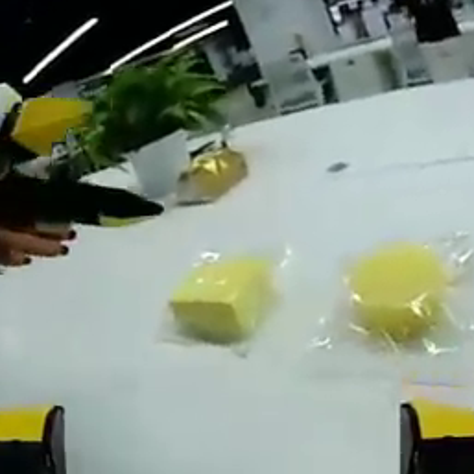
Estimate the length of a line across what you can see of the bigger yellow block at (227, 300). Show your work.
Actual size ≈ 10.1 cm
Edges: (170, 300), (272, 300)
Size in the image = 272 − 170 = 102 px
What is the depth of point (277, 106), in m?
3.60
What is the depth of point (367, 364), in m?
0.27
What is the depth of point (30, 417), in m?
0.09
